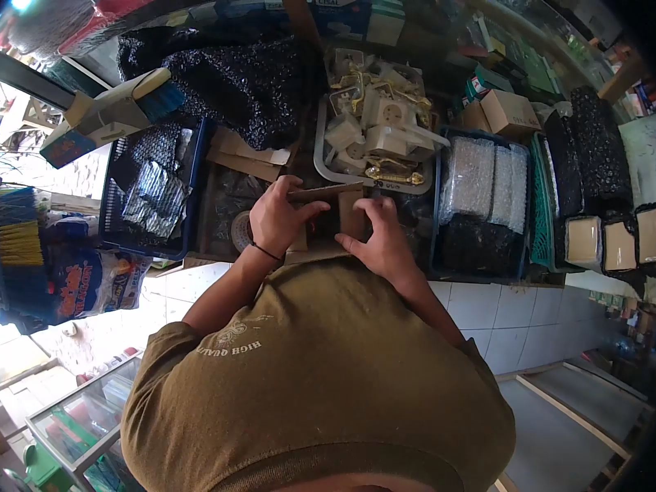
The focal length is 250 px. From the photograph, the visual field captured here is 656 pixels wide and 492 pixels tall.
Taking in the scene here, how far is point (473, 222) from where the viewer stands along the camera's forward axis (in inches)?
16.46

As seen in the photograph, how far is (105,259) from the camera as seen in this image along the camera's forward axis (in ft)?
1.447

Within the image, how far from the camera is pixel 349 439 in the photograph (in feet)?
0.406

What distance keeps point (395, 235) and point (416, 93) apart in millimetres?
353

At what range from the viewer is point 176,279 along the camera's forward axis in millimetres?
1218

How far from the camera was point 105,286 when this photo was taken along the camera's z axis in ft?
1.509

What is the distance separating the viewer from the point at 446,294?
1322 mm

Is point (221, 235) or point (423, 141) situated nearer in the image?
point (423, 141)

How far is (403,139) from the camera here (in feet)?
1.357

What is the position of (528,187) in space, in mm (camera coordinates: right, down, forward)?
(420, -122, 388)

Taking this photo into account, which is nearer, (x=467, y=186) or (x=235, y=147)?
(x=467, y=186)

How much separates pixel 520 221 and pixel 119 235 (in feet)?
2.980

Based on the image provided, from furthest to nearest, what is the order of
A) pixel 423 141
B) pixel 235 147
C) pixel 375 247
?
pixel 235 147, pixel 423 141, pixel 375 247

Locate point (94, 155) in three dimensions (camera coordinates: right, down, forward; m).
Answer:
(-1.899, -0.778, 1.304)

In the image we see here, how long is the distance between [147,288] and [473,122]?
1712 millimetres

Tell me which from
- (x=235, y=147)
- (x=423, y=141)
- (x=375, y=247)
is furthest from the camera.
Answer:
(x=235, y=147)

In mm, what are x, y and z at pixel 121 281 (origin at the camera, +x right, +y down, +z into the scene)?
(-580, 99, 529)

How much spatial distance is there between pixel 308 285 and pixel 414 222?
1.043 ft

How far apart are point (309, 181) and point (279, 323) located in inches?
14.40

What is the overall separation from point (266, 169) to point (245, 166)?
4.5cm

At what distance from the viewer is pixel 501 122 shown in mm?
356

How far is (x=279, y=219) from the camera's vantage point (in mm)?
341
